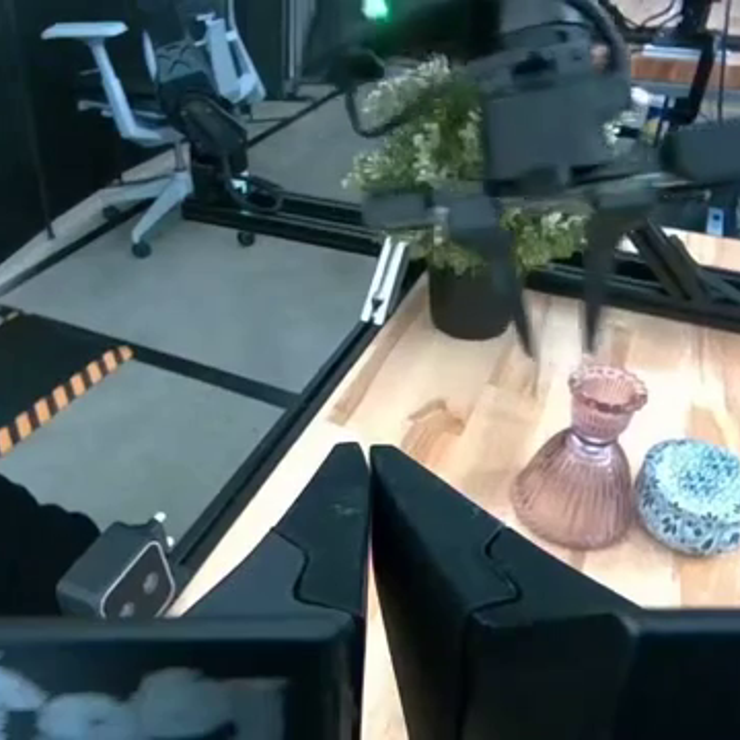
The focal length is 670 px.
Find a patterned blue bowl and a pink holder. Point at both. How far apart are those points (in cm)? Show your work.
Patterned blue bowl: at (699, 496), depth ≈ 34.6 cm
Pink holder: at (578, 461), depth ≈ 37.4 cm
Gap in the image plane ≈ 5.5 cm
Depth gap = 37.4 - 34.6 = 2.8 cm
Straight-line distance = √(gap in the image plane² + depth gap²) = √(5.5² + 2.8²) = 6.2 cm
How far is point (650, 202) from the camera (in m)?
0.324
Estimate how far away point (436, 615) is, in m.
0.070
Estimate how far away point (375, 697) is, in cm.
30.3
